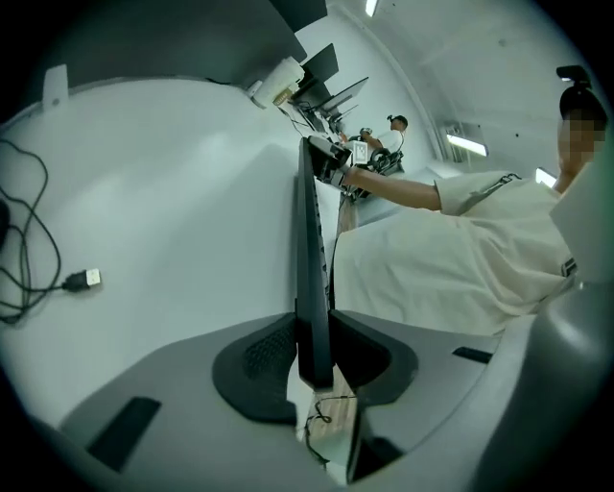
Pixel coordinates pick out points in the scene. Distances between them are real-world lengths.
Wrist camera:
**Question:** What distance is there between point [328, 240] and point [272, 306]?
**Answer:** approx 25.1 centimetres

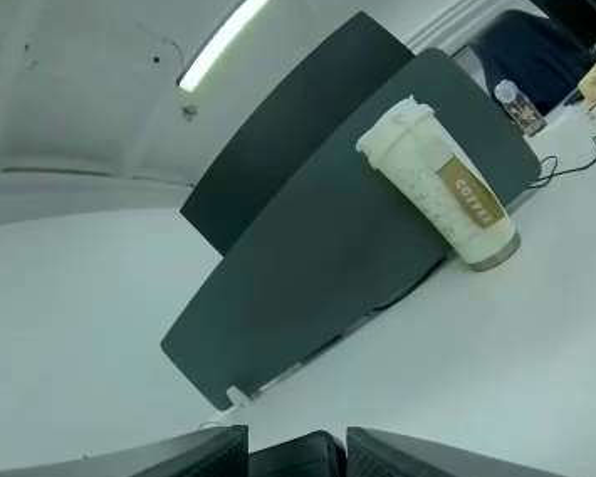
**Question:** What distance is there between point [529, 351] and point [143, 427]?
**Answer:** approx 148.0 centimetres

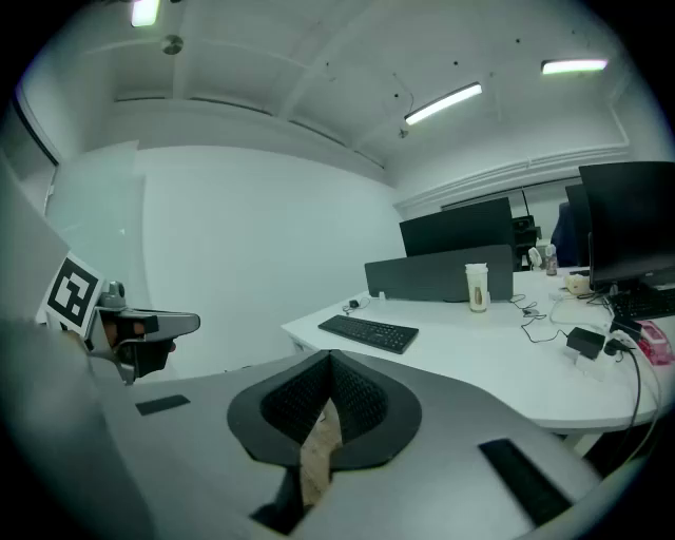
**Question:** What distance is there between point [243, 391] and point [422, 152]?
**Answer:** approx 414.1 centimetres

